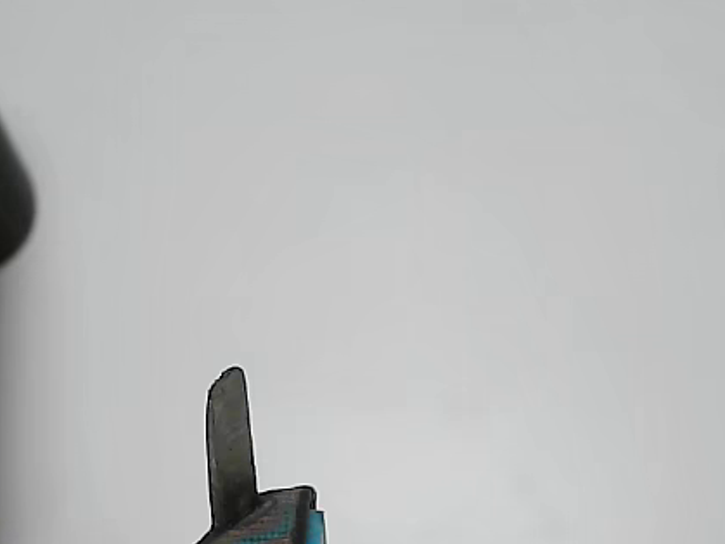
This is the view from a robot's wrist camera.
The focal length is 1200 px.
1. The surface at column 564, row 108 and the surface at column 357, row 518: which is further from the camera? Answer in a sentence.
When the surface at column 564, row 108 and the surface at column 357, row 518 are compared by camera distance, the farther is the surface at column 564, row 108.
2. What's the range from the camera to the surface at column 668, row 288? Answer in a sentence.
In this image, the depth of the surface at column 668, row 288 is roughly 31 cm.
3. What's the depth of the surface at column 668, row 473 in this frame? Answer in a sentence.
The camera depth at the surface at column 668, row 473 is 29 cm.
